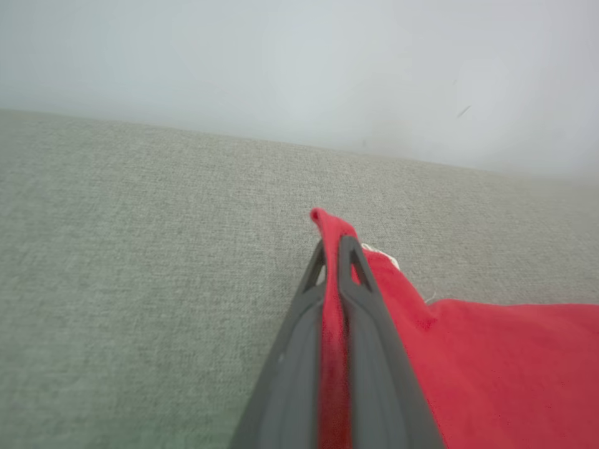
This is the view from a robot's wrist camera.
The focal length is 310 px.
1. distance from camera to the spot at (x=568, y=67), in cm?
It's roughly 34.2cm from the lens.
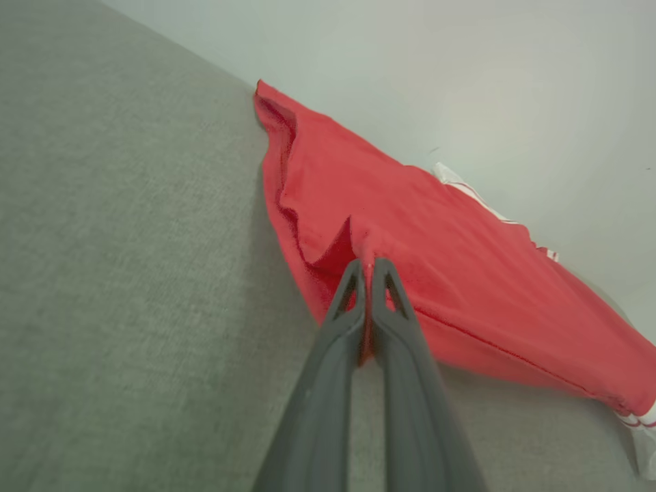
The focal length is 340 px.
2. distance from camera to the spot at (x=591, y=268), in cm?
It's roughly 71.1cm from the lens.
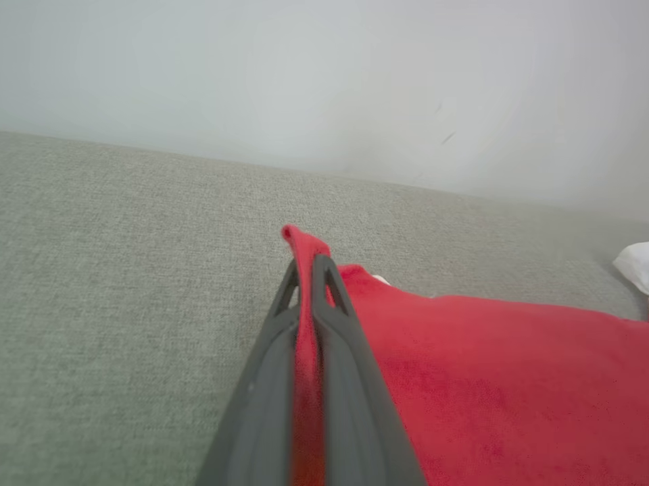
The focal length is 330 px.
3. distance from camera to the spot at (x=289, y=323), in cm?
It's roughly 7.8cm from the lens.
